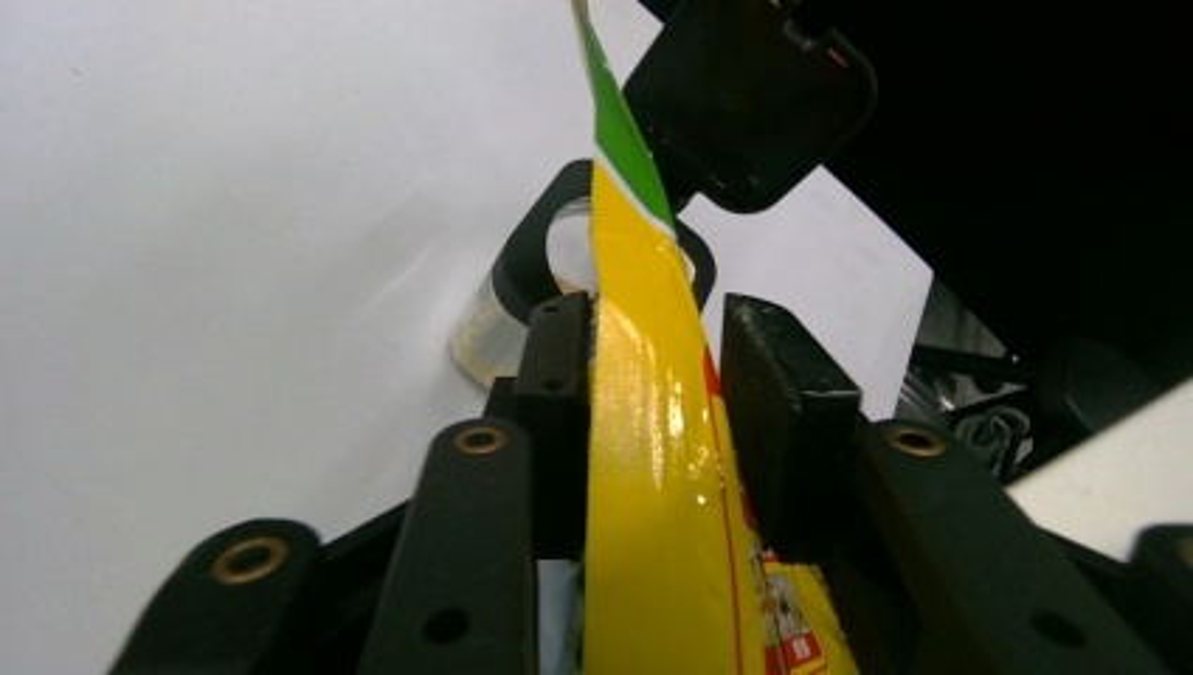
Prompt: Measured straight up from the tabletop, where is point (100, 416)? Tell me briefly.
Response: It's 0.0 centimeters up.

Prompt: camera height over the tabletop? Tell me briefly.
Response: The camera is at 25.1 centimeters.

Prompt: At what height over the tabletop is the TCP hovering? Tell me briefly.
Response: I'd estimate 16.0 centimeters.

